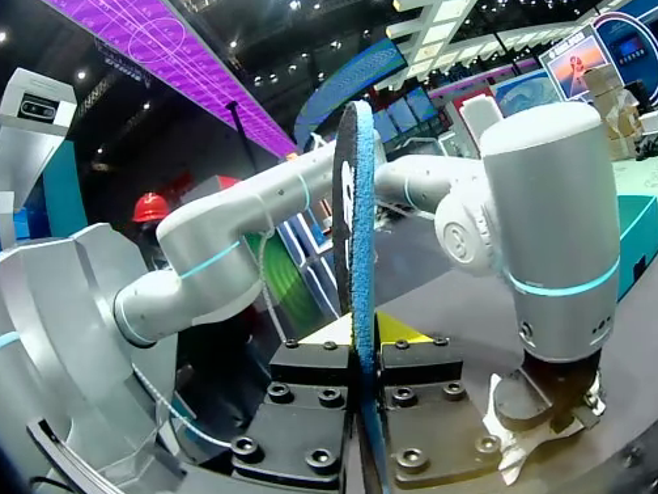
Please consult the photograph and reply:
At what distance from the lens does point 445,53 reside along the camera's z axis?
6.281 metres

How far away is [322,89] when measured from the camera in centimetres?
692.6

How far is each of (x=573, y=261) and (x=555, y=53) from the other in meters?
8.586

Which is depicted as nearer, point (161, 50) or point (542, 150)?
point (542, 150)

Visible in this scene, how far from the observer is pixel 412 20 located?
5.403 metres

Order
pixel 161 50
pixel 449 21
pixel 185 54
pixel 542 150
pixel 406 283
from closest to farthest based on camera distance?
pixel 542 150 < pixel 406 283 < pixel 161 50 < pixel 185 54 < pixel 449 21

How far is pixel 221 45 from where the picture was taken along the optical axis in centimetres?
480.1

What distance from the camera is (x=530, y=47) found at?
17.496 ft

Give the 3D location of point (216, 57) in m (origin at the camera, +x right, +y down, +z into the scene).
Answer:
(-2.792, -4.215, 4.947)

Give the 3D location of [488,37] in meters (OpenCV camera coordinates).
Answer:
(4.718, -6.332, 5.605)

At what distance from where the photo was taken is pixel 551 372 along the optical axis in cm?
17.5

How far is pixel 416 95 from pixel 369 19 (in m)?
2.683

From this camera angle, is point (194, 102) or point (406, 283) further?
point (194, 102)

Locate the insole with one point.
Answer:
(363,240)

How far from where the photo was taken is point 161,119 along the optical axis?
6055mm

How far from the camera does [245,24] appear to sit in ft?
14.669

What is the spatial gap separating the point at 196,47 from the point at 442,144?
694.5cm

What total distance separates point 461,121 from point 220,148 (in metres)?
6.873
